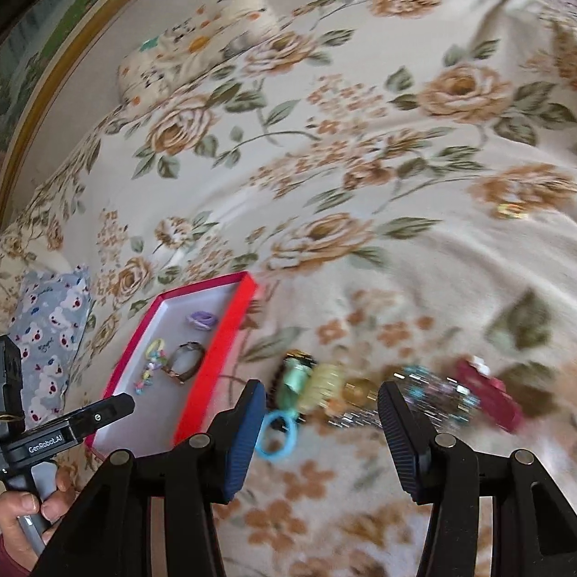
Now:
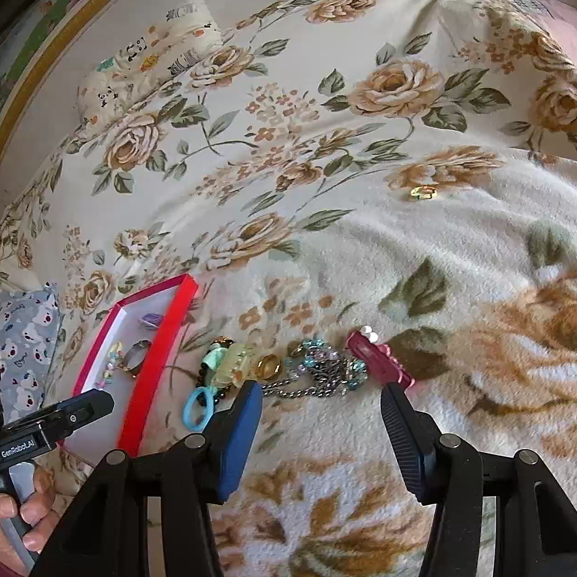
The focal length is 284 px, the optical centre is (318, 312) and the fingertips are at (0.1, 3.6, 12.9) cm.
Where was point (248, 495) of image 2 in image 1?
[342, 537]
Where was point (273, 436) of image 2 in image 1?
[372, 473]
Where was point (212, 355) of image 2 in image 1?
[294, 376]
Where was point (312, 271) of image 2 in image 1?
[404, 286]
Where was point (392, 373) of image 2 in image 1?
[506, 411]
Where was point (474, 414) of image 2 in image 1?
[576, 453]
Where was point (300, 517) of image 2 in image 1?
[407, 561]
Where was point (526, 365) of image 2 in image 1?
out of view
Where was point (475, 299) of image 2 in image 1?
[575, 335]
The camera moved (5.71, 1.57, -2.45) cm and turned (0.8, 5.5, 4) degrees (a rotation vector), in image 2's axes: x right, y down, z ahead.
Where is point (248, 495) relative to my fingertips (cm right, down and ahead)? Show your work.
Match in image 1: (342, 537)
Lens distortion: too large to triangulate
Depth by eye: about 15.3 cm
Right of the camera: about -4.6 cm
Down from the camera: about 12.0 cm
Offset = (right, down, depth) - fingertips = (-4.6, 12.0, 15.3) - (0.1, 3.6, 12.9) = (-4.7, 8.4, 2.4) cm
Between the fingers? no
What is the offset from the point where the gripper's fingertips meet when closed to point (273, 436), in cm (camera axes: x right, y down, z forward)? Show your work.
Match in image 1: (372, 473)
Lens distortion: too large to triangulate
Depth by eye: about 18.1 cm
Right of the camera: about -3.1 cm
Down from the camera: about 8.5 cm
Offset = (right, down, depth) - fingertips = (-3.1, 8.5, 18.1) - (0.1, 3.6, 12.9) = (-3.2, 4.9, 5.2) cm
Between the fingers? no
